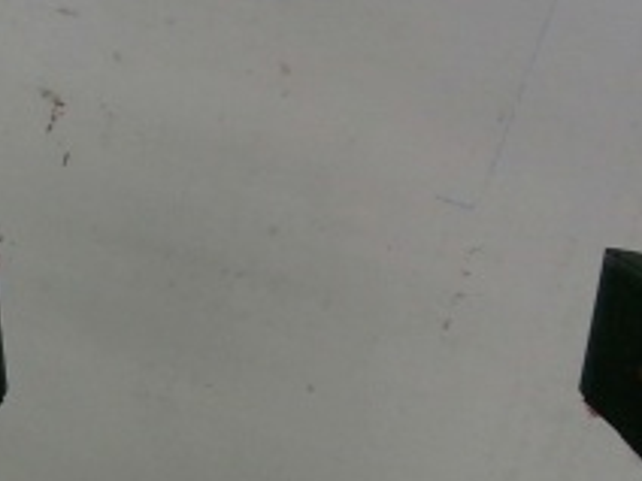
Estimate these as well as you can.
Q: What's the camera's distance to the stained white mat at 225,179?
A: I'd estimate 24.2 centimetres.
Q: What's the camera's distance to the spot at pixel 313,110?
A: I'd estimate 23.8 centimetres.
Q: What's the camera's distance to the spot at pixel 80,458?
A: I'd estimate 26.8 centimetres.
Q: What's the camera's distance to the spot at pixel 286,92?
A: I'd estimate 23.6 centimetres.
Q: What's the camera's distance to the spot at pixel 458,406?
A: I'd estimate 27.1 centimetres.
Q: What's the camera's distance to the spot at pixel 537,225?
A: I'd estimate 25.4 centimetres.
